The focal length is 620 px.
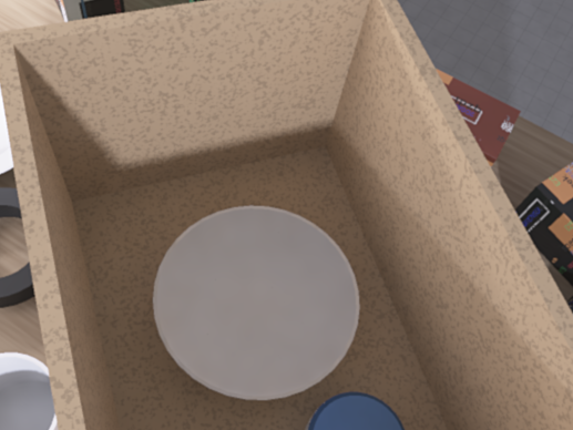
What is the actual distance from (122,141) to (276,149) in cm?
16.9

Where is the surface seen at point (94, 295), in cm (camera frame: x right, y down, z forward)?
(-17.9, 7.5, 56.8)

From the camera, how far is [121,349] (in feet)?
1.794

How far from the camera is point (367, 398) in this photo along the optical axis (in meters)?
0.518

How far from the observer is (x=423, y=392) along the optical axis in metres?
0.562

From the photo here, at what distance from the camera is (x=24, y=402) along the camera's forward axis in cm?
51.4

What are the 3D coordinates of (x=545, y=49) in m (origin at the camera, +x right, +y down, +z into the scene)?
(0.728, -0.464, 1.763)

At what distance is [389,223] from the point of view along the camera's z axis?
56.6 cm

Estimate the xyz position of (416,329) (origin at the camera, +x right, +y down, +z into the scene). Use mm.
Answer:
(118, 105, 564)

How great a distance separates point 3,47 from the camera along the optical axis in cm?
42.2

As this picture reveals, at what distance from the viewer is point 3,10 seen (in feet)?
2.381

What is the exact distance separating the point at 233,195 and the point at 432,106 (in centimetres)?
25.4

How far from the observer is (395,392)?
559 mm

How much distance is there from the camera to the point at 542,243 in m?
0.643
